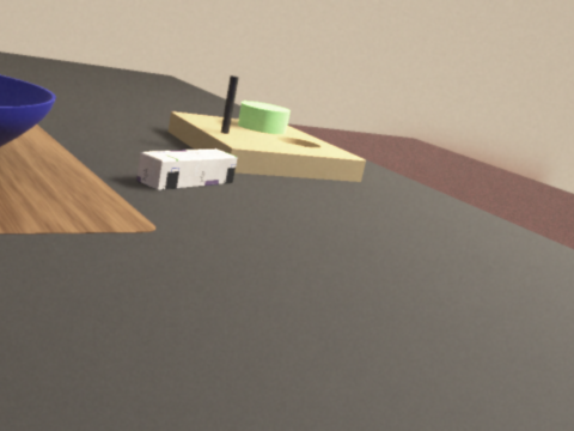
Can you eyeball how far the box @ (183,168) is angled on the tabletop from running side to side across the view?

53°

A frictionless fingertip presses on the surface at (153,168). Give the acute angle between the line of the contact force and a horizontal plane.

0°

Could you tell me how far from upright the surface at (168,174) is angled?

0°

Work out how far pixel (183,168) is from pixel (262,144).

5 inches

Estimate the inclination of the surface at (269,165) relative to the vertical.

0°

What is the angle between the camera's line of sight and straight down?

75°

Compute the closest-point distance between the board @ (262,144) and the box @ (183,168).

1 inch

